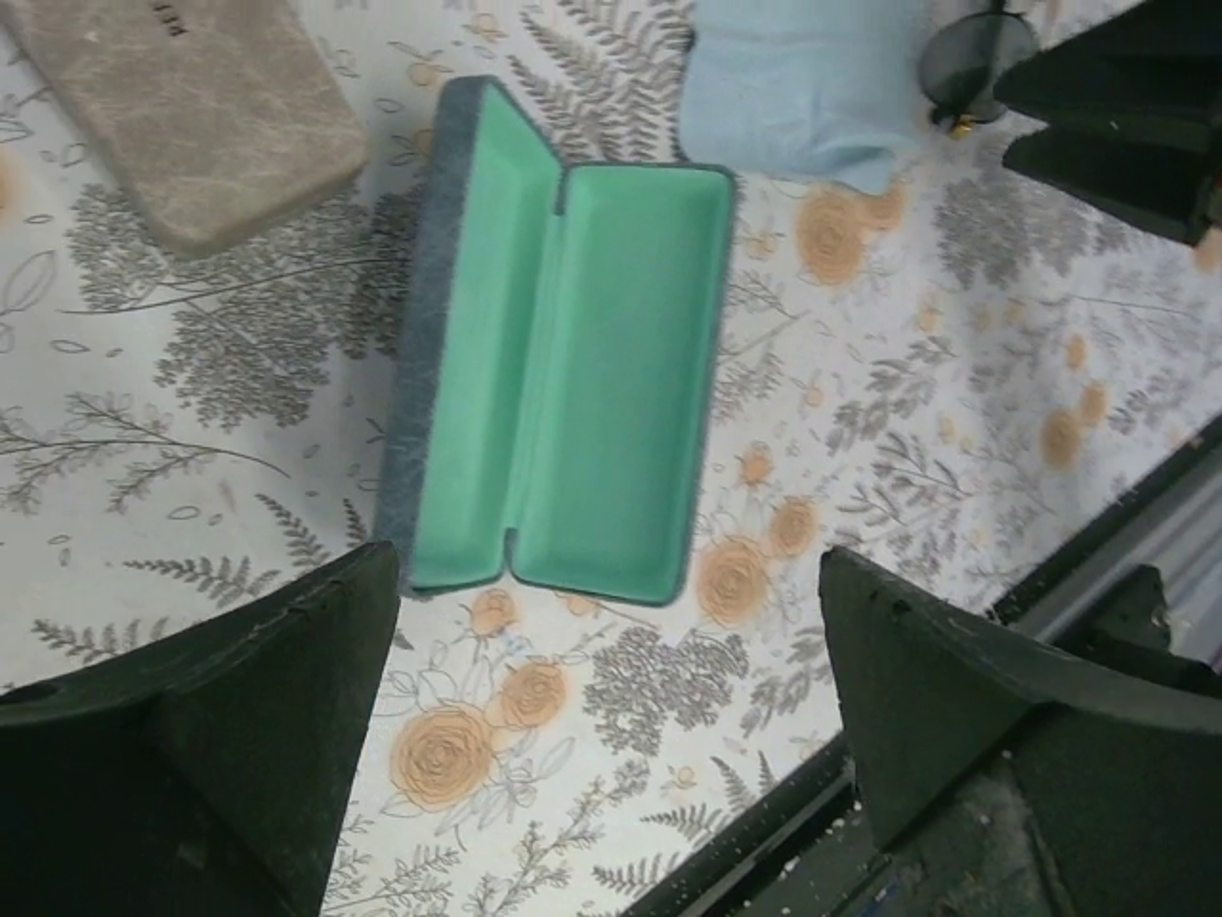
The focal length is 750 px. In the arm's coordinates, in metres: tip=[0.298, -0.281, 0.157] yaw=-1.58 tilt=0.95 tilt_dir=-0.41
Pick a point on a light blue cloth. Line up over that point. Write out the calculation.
Light blue cloth: at (799, 86)
Where the gripper would land: (445, 515)
Offset right in the picture ~ 0.172 m
Offset up in the picture ~ 0.194 m
Picture right, in the arm's axes = (cos(yaw), sin(yaw)) = (cos(-1.58), sin(-1.58)) = (-0.009, -1.000)
Picture up, in the arm's axes = (-sin(yaw), cos(yaw)) = (1.000, -0.009)
Move = offset right * picture right + offset up * picture up = 0.172 * (-0.009, -1.000) + 0.194 * (1.000, -0.009) = (0.192, -0.174) m
Goal = tip + move = (0.298, -0.281) + (0.192, -0.174) = (0.490, -0.455) m
Distance to move = sqrt(0.192**2 + (-0.174)**2) = 0.259 m
Lined up to begin with (within 0.02 m)? 0.259 >= 0.02, so no
